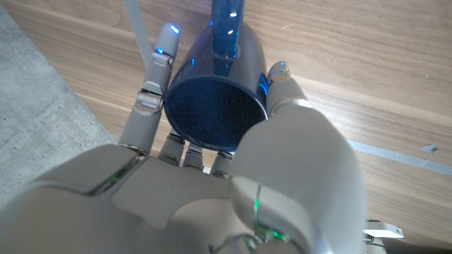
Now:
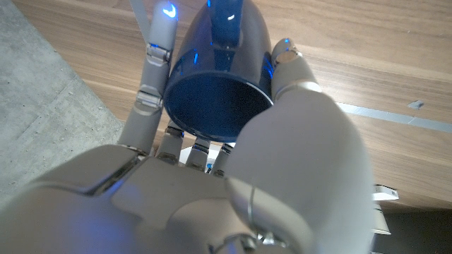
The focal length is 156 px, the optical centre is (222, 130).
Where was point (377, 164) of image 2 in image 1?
[383, 202]
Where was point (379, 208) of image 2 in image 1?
[382, 244]
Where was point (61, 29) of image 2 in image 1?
[57, 43]
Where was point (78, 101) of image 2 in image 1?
[68, 115]
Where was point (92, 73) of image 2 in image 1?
[87, 88]
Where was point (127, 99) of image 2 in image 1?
[121, 116]
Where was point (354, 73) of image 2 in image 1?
[365, 112]
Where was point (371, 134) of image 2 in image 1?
[378, 173]
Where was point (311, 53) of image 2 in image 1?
[320, 88]
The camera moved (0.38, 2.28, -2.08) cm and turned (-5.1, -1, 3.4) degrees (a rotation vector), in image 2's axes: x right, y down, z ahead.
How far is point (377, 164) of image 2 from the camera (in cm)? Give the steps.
Match in image 1: (383, 202)
Lens distortion: small, but non-square pixels can throw off triangulation
Depth by eye ≈ 39.3 cm
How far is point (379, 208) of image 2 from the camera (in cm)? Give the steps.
Match in image 1: (382, 244)
Lens distortion: small, but non-square pixels can throw off triangulation
Depth by eye ≈ 74.7 cm
